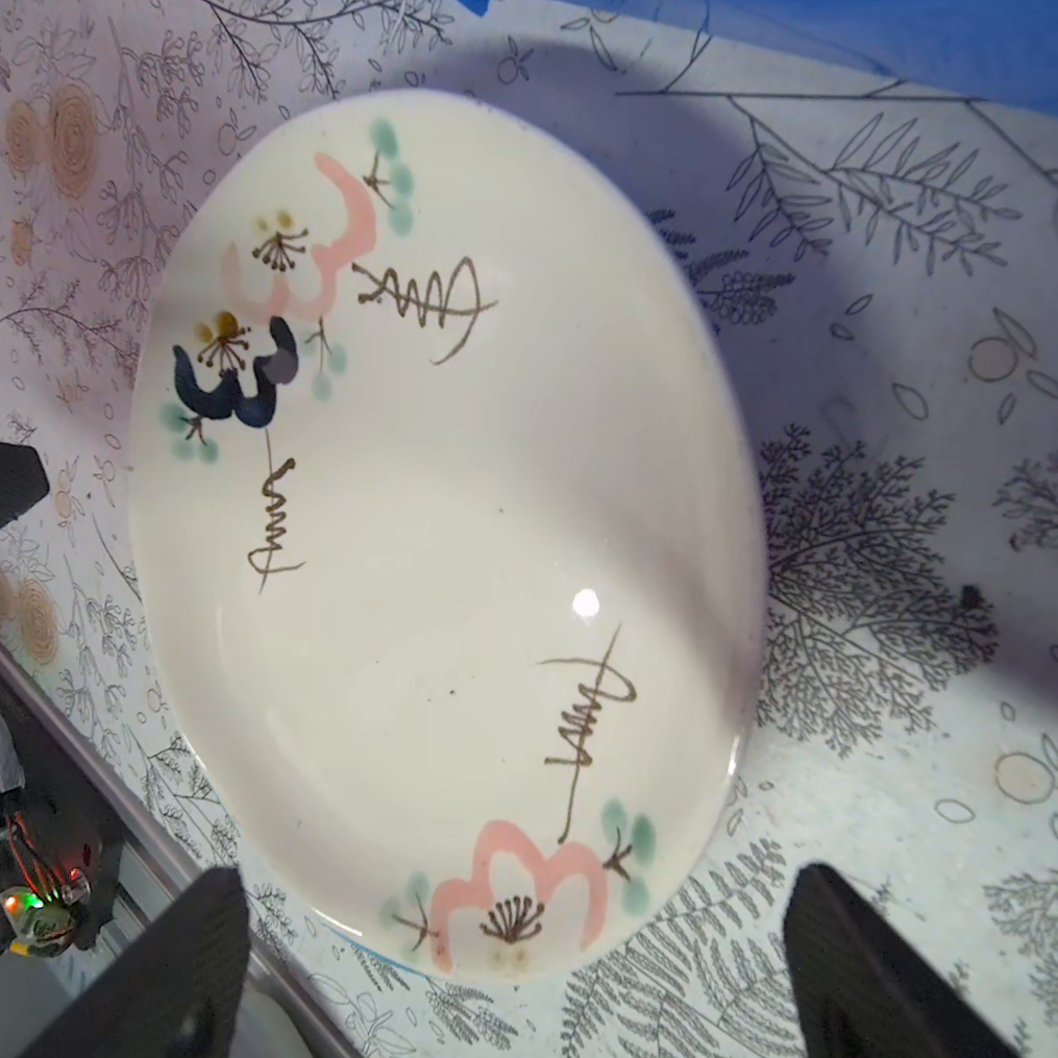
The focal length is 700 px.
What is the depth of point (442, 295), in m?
0.166
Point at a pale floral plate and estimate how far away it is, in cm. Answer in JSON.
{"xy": [448, 529], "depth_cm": 17.6}
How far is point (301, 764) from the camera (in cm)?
21.1
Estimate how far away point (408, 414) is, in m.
0.179
